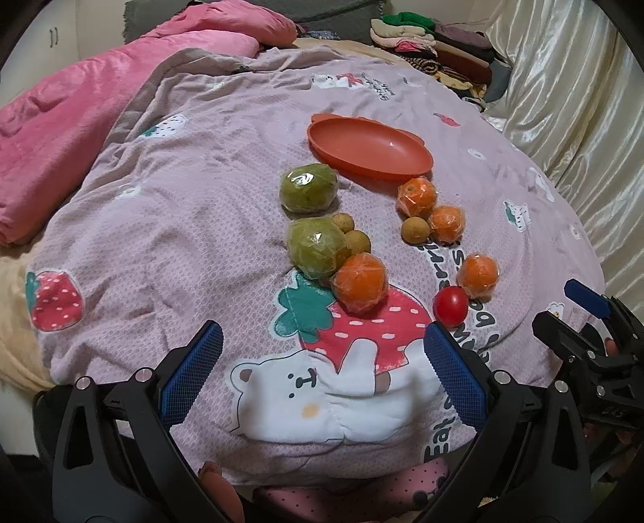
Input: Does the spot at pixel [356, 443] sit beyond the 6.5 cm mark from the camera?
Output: yes
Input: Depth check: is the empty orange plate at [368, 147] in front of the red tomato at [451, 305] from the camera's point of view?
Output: no
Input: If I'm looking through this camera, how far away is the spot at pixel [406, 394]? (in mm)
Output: The spot at pixel [406, 394] sits about 146 mm away.
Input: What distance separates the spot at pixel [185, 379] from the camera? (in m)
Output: I'd say 0.069 m.
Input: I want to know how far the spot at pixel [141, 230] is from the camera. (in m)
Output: Around 0.176 m.
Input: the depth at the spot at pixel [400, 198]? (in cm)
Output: It's about 23.0 cm away.
